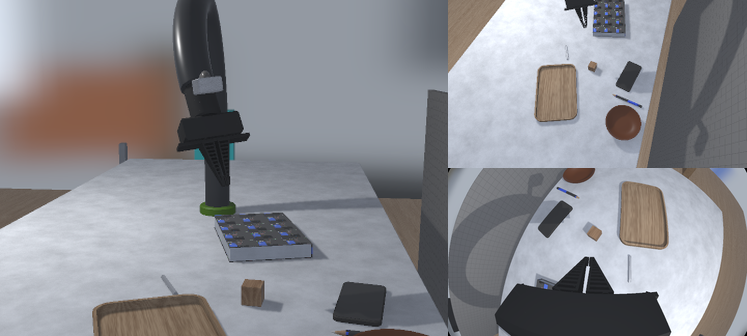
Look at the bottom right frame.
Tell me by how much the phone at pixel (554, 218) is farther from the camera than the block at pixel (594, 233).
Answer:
Around 4 centimetres.
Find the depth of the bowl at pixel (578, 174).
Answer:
Around 37 centimetres.
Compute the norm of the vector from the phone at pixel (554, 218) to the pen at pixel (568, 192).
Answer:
Around 11 centimetres.
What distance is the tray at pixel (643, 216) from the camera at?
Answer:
Around 32 centimetres.
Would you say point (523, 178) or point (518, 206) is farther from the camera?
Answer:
Point (518, 206).
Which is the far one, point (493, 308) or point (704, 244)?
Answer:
Point (493, 308).
